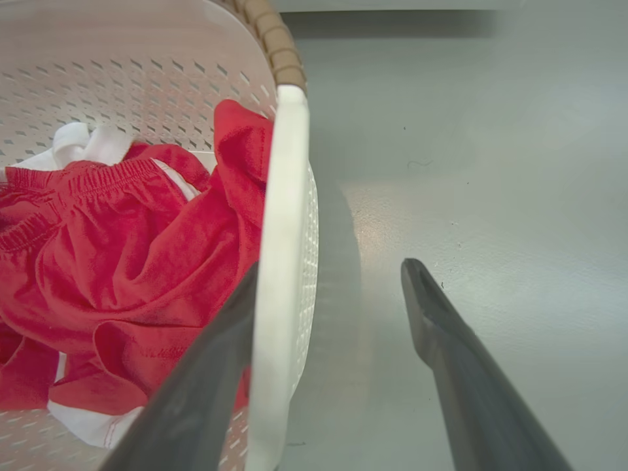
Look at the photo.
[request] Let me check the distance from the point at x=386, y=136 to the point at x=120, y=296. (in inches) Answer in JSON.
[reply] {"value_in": 7.9}
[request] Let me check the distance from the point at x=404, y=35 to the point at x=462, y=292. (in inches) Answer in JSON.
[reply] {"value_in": 8.0}
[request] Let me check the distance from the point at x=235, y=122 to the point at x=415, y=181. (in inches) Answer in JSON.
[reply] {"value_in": 5.0}
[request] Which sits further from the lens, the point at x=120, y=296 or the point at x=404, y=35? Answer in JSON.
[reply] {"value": "point at x=404, y=35"}
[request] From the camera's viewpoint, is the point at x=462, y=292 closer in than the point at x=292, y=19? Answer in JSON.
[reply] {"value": true}
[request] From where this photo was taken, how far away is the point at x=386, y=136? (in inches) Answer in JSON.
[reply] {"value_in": 9.6}
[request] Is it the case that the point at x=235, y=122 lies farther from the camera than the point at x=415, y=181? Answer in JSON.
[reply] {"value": false}
